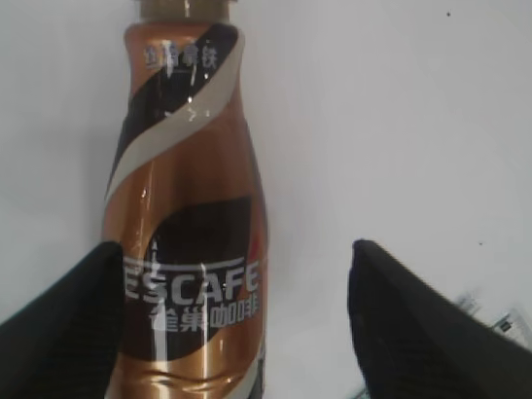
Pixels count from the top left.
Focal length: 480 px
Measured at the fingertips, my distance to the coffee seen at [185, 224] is 1.1 inches.
